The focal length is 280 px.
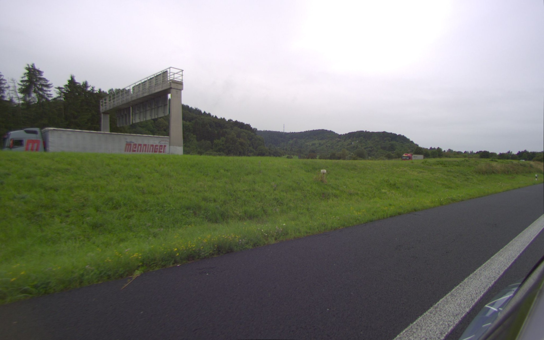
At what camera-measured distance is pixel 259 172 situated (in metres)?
14.3

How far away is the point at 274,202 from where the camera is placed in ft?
34.2

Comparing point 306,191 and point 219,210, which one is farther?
point 306,191

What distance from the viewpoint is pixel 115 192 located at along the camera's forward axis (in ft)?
27.5

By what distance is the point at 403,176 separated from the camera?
22225 millimetres

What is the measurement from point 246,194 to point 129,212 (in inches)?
162

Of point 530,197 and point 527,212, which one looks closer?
point 527,212

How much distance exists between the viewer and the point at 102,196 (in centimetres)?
813

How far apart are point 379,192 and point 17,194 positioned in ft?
48.9

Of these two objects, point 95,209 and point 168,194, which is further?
point 168,194

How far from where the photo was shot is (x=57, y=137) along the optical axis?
1035 inches

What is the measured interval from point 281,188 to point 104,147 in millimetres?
24652

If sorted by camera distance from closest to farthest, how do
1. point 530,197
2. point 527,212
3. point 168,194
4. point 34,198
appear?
point 34,198
point 168,194
point 527,212
point 530,197

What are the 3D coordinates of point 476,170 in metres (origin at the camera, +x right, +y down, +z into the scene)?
(24.91, 0.42, 33.68)

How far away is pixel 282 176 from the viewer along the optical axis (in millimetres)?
14660

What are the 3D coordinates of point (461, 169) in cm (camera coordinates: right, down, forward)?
(2266, 25, 3304)

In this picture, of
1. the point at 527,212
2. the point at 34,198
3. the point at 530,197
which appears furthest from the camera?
the point at 530,197

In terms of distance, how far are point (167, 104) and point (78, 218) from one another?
68.1ft

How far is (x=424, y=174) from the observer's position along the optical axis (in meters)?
24.2

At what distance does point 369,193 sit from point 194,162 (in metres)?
9.12

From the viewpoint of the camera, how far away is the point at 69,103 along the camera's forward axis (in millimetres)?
67757

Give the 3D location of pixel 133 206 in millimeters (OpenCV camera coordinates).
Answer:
(-3839, 1100, 7998)

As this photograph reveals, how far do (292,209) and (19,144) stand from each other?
1044 inches
